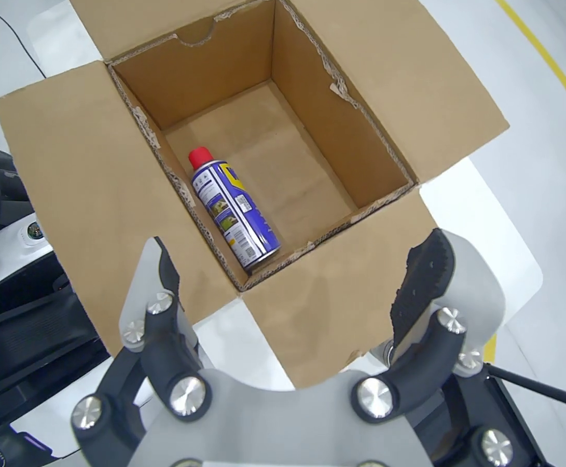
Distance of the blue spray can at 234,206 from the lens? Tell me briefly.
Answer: In this image, the depth of the blue spray can at 234,206 is roughly 34.7 cm.
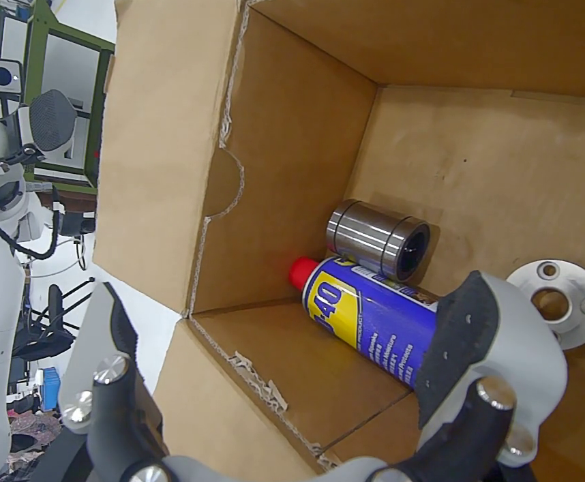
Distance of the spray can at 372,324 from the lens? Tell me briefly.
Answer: In this image, the depth of the spray can at 372,324 is roughly 23.6 cm.
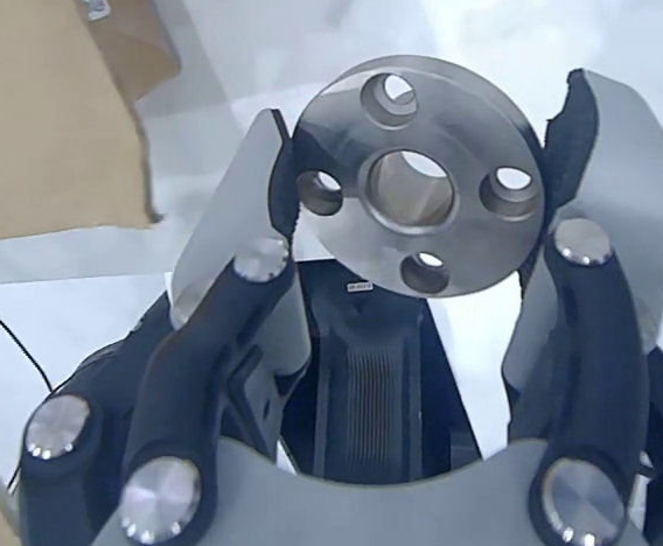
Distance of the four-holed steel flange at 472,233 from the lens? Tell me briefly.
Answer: In this image, the depth of the four-holed steel flange at 472,233 is roughly 11.9 cm.
